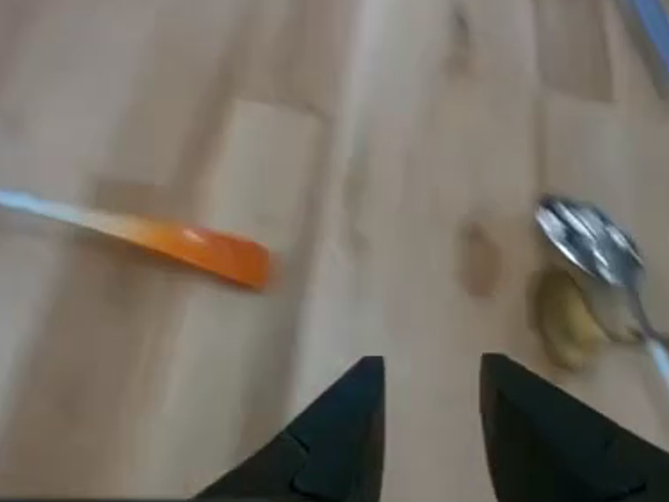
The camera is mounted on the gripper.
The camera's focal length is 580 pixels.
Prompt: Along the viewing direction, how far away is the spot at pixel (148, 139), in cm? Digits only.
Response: 23.4

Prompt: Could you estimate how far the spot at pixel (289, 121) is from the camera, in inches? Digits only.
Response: 9.7

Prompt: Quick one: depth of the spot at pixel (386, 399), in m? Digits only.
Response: 0.194

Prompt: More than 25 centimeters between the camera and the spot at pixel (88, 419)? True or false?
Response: false

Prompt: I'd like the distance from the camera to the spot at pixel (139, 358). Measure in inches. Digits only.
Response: 7.6

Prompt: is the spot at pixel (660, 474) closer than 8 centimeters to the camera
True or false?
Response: true

